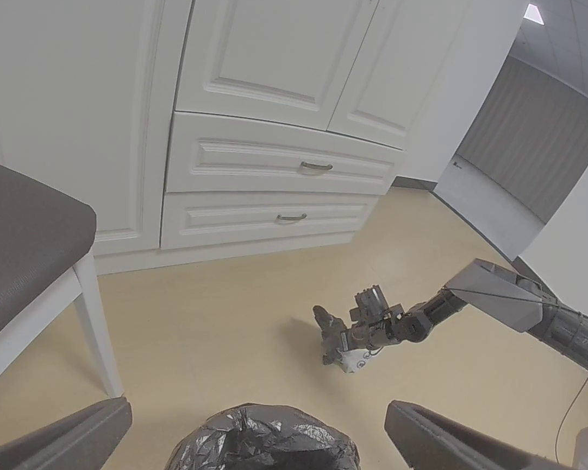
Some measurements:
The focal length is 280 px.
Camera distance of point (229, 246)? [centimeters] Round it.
Approx. 85 centimeters
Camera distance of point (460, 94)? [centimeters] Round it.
Approx. 186 centimeters
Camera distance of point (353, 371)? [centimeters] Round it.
Approx. 70 centimeters
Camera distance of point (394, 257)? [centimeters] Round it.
Approx. 130 centimeters
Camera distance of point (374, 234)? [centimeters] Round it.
Approx. 140 centimeters
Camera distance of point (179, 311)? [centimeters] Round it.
Approx. 66 centimeters
